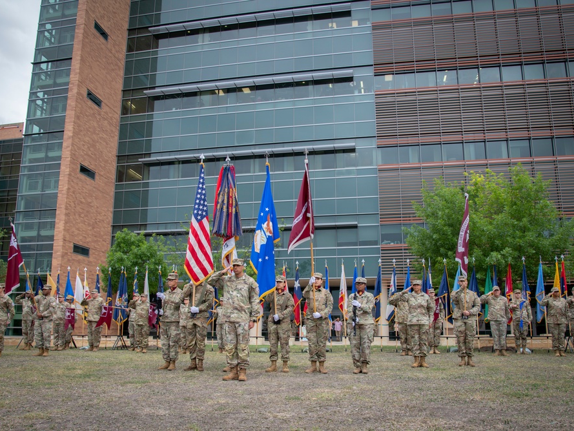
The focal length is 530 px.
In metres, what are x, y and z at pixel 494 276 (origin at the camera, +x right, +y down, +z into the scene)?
(8.78, 2.56, 22.35)

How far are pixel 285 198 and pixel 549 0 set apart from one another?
22932 mm

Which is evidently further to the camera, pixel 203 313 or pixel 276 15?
pixel 276 15

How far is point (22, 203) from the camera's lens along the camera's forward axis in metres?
37.4

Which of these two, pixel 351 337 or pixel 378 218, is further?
pixel 378 218

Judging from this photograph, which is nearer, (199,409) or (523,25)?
(199,409)

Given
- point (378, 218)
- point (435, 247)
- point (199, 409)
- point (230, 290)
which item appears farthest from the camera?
point (378, 218)

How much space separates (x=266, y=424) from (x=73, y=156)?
34735 mm

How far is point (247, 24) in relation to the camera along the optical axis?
4157 cm

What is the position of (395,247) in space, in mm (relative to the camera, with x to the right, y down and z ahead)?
(7170, 2135, 34933)

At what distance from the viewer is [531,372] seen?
11402mm

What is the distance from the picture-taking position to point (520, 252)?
24.4 m

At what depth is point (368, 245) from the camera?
1408 inches

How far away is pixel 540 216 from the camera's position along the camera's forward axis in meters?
25.4

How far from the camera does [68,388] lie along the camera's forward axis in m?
8.42

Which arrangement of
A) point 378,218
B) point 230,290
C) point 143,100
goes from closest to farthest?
point 230,290 < point 378,218 < point 143,100

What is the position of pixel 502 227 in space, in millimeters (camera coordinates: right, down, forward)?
(9913, 565, 24330)

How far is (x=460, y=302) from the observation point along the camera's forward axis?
46.1ft

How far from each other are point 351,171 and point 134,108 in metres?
18.5

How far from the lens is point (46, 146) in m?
37.7

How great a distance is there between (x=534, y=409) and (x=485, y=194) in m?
21.6

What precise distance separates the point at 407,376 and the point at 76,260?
30395 millimetres

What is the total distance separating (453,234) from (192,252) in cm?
1706
